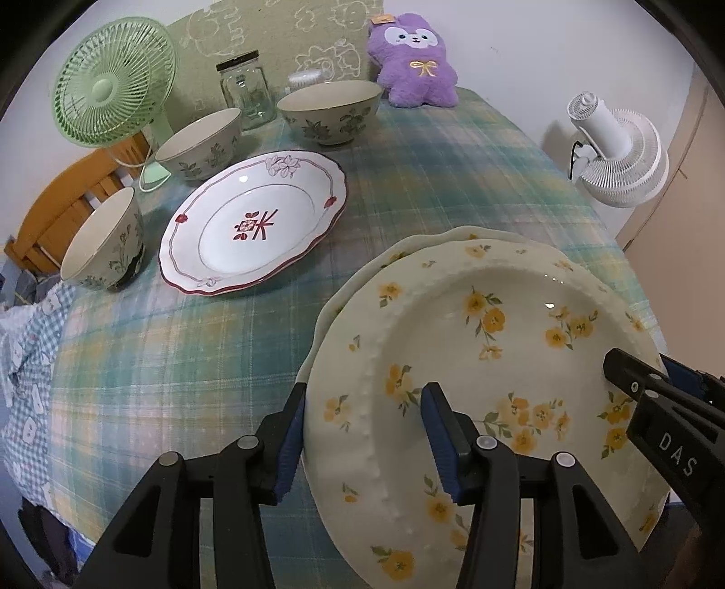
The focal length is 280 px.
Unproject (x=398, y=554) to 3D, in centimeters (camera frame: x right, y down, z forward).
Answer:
(1.1, 8.2, 6.9)

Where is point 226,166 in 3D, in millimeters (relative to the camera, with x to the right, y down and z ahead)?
(-181, -195, 292)

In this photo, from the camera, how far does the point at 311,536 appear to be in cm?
12.1

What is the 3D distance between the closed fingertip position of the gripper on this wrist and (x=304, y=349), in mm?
61

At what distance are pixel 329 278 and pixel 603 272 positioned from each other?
24.8 centimetres

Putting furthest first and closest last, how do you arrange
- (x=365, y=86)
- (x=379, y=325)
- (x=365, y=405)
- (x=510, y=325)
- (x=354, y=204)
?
(x=365, y=86) > (x=354, y=204) > (x=510, y=325) > (x=379, y=325) > (x=365, y=405)

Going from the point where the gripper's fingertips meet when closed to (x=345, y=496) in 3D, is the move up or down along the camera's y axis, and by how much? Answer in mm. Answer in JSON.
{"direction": "down", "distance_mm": 29}

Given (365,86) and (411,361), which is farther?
(365,86)

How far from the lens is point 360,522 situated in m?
0.077

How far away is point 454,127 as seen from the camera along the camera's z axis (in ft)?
1.017

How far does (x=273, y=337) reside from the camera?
0.594ft

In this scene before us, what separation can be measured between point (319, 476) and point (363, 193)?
0.764 feet

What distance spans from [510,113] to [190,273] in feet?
2.385

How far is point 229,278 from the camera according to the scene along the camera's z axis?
0.555 ft

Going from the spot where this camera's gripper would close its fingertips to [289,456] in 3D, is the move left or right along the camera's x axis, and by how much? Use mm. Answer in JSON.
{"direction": "left", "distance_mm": 24}

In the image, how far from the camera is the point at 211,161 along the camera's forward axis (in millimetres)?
252

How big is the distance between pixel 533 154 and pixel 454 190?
17.6cm

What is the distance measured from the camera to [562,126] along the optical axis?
0.478 meters

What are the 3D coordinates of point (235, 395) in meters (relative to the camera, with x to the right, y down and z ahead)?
(-0.086, 0.052, 0.164)

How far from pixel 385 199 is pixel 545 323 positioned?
171 millimetres

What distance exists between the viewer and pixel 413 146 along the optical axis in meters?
0.284

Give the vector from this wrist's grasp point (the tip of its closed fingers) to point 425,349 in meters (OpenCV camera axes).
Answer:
(0.029, -0.018, 0.004)

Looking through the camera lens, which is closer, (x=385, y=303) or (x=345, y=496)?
(x=345, y=496)

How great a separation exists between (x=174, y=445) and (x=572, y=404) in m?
0.256

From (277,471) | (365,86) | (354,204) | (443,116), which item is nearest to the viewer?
(277,471)

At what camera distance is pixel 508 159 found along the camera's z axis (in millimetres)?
270
